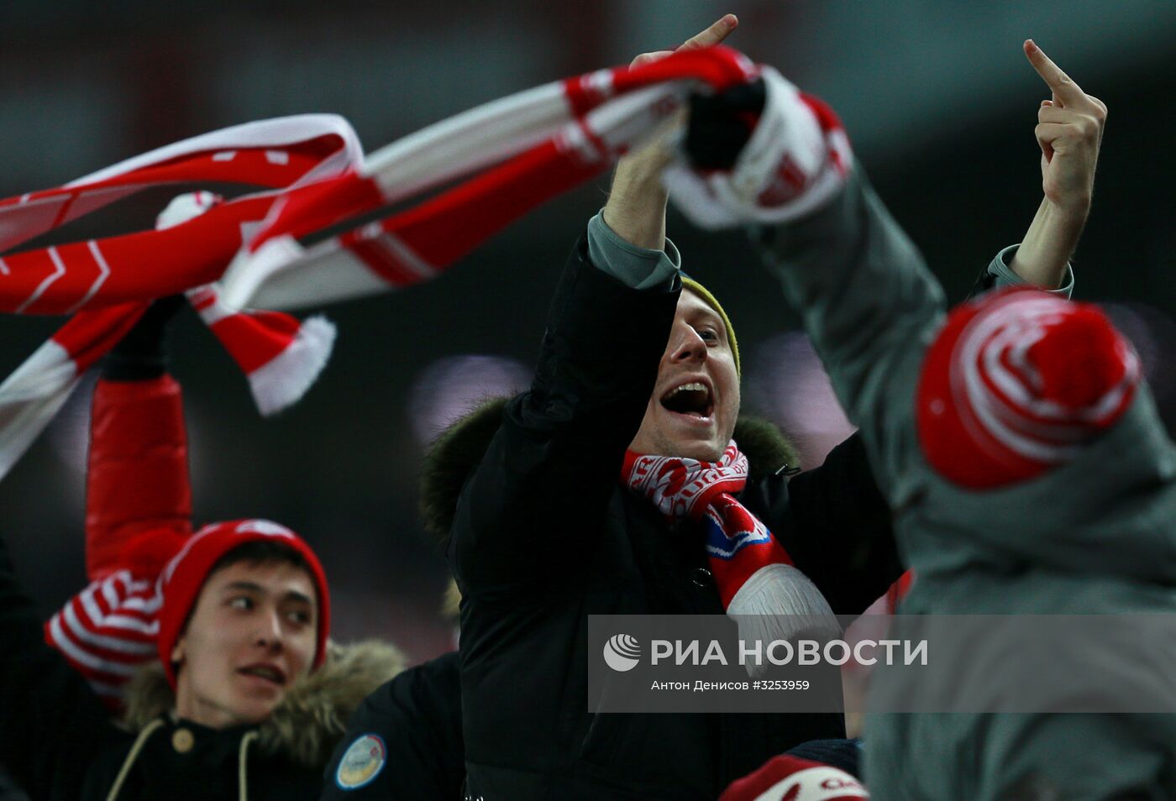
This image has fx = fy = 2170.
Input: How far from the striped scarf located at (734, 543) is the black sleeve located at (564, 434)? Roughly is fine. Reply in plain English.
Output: Best guess: 0.4m.
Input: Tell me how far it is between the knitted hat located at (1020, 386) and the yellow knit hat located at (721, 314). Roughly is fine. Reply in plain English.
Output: I'd say 1.3m.
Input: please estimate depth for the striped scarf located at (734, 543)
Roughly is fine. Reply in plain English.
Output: The striped scarf located at (734, 543) sits about 3.1m away.
